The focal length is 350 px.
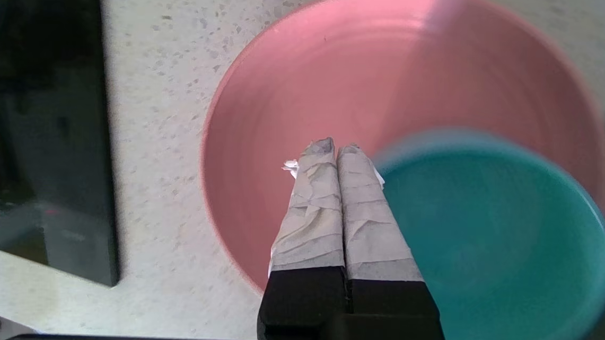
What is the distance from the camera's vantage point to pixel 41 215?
283 millimetres

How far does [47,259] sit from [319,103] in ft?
0.93

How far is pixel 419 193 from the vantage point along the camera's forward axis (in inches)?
7.42

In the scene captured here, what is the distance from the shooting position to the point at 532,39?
6.17 inches

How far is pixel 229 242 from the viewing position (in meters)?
0.20

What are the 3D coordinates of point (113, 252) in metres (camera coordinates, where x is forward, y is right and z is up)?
(0.276, -0.153, -0.067)

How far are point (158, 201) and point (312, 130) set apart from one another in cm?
13.6

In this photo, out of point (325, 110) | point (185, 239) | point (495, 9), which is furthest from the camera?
point (185, 239)

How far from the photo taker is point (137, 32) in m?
0.22

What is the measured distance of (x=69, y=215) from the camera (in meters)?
0.27

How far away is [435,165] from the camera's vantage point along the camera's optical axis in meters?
0.18

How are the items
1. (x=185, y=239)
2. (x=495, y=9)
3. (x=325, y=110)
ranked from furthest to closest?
(x=185, y=239) → (x=325, y=110) → (x=495, y=9)

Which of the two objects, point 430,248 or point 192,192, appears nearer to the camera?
point 430,248

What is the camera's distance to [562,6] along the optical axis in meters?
0.17

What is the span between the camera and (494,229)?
182mm

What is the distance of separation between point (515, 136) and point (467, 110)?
0.092 ft

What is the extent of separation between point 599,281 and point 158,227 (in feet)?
0.88

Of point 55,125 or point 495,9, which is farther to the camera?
point 55,125

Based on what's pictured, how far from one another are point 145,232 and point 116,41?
14.2cm

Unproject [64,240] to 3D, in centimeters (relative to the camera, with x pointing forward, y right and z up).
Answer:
(28.5, -20.0, -6.0)

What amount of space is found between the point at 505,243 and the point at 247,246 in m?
0.14

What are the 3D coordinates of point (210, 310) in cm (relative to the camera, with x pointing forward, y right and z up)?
(27.9, -7.4, -11.5)

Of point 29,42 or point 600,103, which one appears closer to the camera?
point 600,103
